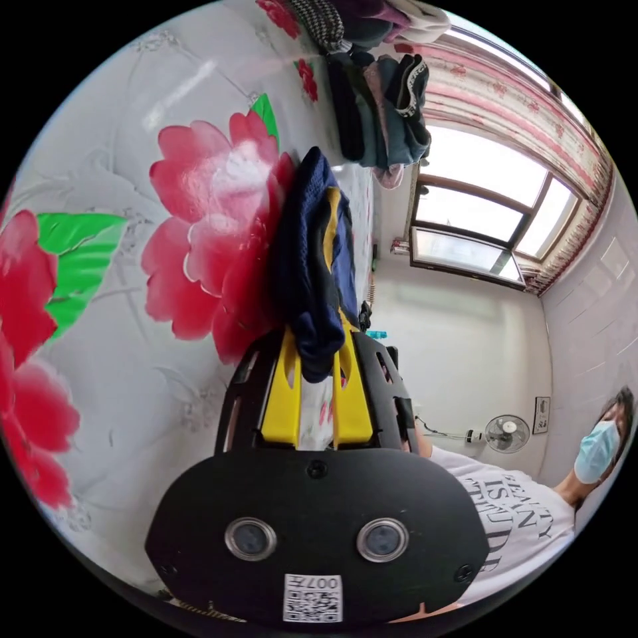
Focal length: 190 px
Prompt: is point column 279, row 417 further away than 10 cm from cam
(Y/N)
Response: N

Prompt: Hey, which is nearer the camera, point column 369, row 357 or point column 259, row 407? Answer in a sentence.
Response: Of point column 369, row 357 and point column 259, row 407, the camera is closer to point column 259, row 407.

Prompt: Of point column 195, row 324 and point column 435, row 436, which is a longer way from the camera? Answer in a sentence.
Response: Of point column 195, row 324 and point column 435, row 436, the one farther from the camera is point column 435, row 436.

Prompt: Point column 183, row 286 — depth? Report lengths in cm. Answer in a sentence.
Response: In camera coordinates, point column 183, row 286 has a depth of 7.0 cm.

Prompt: How far away from the viewer does point column 398, row 222 sit? Report lengths in cm. Use a full sentence.
Response: The distance from the camera to point column 398, row 222 comes out to 149.2 cm.

Prompt: What distance is there between point column 195, row 324 and point column 279, row 417? Report lengths in cm. Answer in a sentence.
Response: Between point column 195, row 324 and point column 279, row 417, the distance is 5.9 cm.

